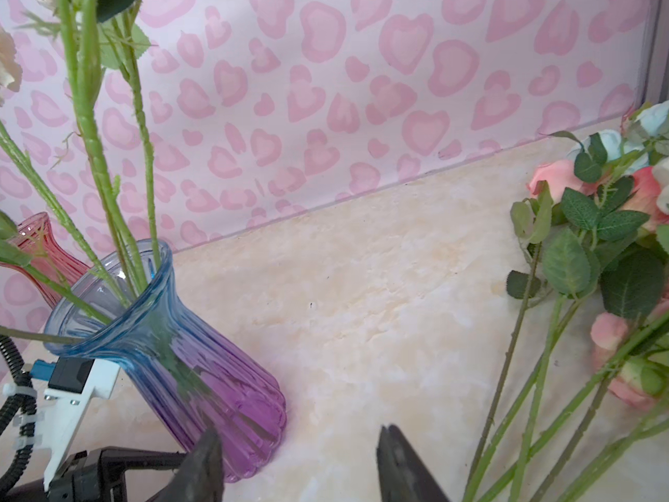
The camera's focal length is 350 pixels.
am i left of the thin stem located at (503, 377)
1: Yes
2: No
1: Yes

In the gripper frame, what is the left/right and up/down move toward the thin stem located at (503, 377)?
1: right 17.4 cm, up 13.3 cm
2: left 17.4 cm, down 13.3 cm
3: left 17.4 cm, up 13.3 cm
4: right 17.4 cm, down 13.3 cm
4: right 17.4 cm, down 13.3 cm

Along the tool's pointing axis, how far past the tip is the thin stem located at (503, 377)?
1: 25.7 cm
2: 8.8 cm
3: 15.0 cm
3: 15.0 cm

